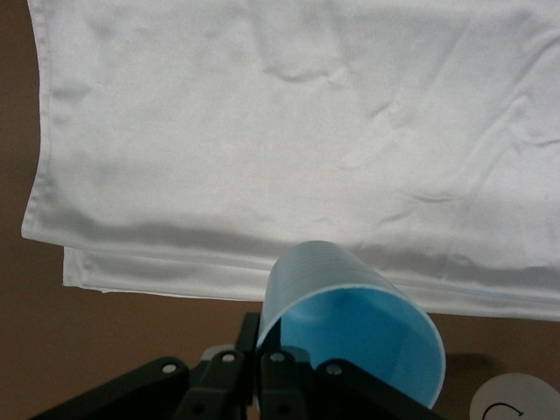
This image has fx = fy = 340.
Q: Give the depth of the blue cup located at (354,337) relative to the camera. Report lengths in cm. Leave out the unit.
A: 19.2
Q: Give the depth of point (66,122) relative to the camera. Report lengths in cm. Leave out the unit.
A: 34.4
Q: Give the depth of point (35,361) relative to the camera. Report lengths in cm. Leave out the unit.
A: 38.3
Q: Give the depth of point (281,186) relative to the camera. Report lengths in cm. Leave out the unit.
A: 34.7
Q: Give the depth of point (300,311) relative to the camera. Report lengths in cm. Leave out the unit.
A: 22.0
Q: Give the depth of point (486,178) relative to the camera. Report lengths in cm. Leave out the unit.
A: 34.1
